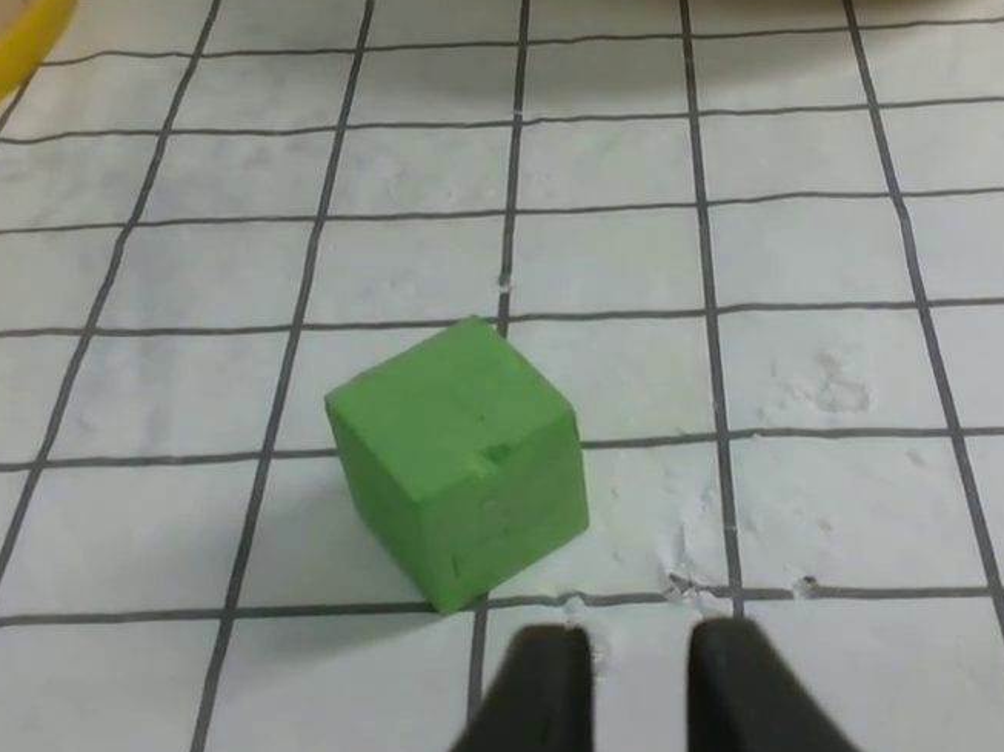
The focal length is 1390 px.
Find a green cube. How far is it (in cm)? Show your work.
Location: (448, 419)
Endpoints: (399, 354), (529, 563)
Span in the image = √((529 − 399)² + (563 − 354)²) = 246 px
True span ≈ 4.8 cm
Depth = focal length × true span / span in the image = 1390 × 4.8 / 246 = 27.1 cm
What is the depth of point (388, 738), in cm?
24.9
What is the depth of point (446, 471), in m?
0.245
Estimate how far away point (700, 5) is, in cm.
42.7
